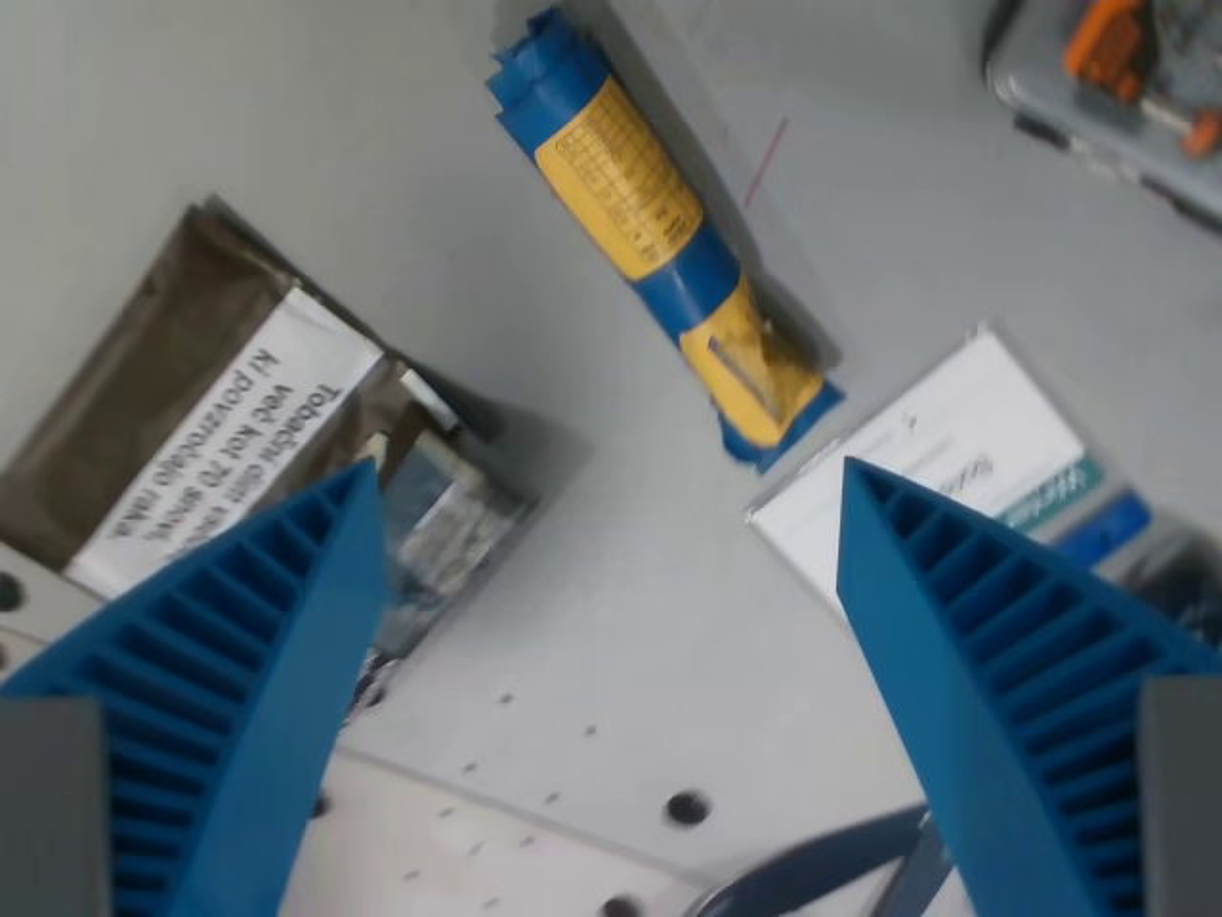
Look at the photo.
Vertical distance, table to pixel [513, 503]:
3 centimetres
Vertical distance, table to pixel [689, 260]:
3 centimetres
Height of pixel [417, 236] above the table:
0 centimetres
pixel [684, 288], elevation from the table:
3 centimetres
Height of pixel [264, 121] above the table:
0 centimetres
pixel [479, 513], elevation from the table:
3 centimetres
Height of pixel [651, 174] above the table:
3 centimetres
